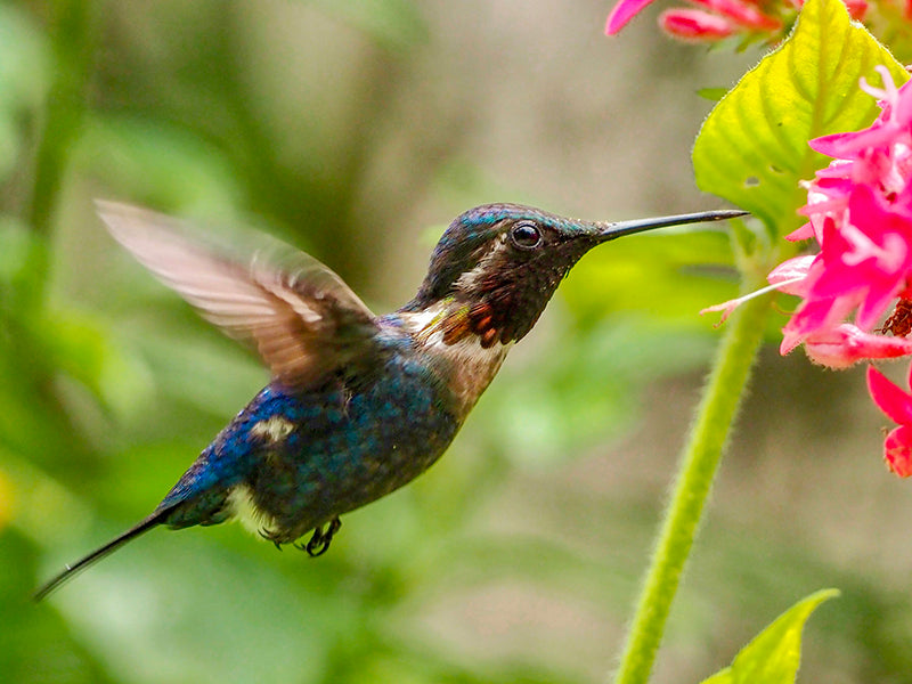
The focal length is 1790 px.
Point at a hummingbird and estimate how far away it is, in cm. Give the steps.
Pixel: (349, 361)
Edges: (35, 595), (742, 213)
Apparent span = √((742 − 35)² + (595 − 213)²) = 804 px
Real span ≈ 7.6 cm
Distance from the camera = focal length × real span / apparent span = 1790 × 7.6 / 804 = 16.9 cm
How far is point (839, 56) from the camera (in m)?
0.147
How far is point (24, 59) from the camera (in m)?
0.225
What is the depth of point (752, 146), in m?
0.155
